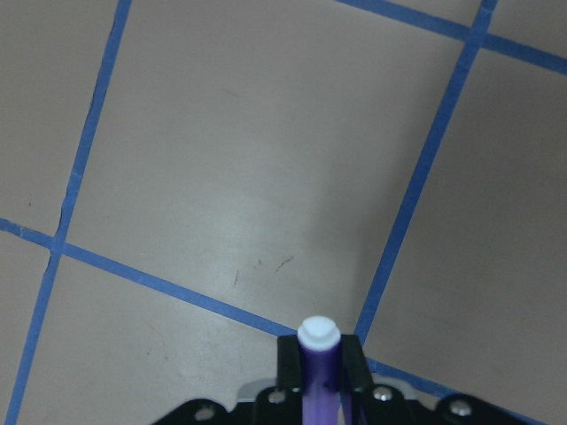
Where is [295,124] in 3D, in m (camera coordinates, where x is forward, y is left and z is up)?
(0.294, -0.007, 0.064)

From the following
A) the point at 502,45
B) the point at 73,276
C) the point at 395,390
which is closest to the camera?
the point at 395,390

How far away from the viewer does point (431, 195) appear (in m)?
0.288

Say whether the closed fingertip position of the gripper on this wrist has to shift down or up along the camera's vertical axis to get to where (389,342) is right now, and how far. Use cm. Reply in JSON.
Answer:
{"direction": "down", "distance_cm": 3.7}

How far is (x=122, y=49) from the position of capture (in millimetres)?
302

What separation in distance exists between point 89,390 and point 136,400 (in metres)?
0.040

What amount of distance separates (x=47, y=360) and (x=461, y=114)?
371 millimetres

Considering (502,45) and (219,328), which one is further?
(219,328)

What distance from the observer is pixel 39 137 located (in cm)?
31.6

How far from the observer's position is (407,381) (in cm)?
30.3

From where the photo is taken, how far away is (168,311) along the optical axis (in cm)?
31.9

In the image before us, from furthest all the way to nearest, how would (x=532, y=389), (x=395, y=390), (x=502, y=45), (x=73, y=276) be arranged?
(x=73, y=276) → (x=532, y=389) → (x=502, y=45) → (x=395, y=390)

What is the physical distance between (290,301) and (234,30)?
0.200 meters

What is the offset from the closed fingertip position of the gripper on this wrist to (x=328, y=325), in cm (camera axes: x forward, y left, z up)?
(-1.1, -0.3, 1.7)

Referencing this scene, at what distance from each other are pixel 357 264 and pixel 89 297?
21.1cm

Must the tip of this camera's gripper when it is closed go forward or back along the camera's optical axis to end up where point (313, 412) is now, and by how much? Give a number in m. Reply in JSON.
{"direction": "back", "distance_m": 0.054}

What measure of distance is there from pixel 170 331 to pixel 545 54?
1.088 ft

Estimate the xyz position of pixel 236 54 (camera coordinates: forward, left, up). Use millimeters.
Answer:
(293, 35, 114)

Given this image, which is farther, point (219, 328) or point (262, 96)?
point (219, 328)

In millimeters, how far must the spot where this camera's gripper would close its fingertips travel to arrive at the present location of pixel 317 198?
154

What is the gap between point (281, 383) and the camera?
120 millimetres

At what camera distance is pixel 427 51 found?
27.9 centimetres

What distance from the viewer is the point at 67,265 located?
0.324 metres

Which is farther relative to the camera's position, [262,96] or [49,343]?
[49,343]

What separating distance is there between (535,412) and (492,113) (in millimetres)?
216

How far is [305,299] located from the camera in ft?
1.003

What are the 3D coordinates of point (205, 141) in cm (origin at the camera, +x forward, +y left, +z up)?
(30.2, 5.9, 5.4)
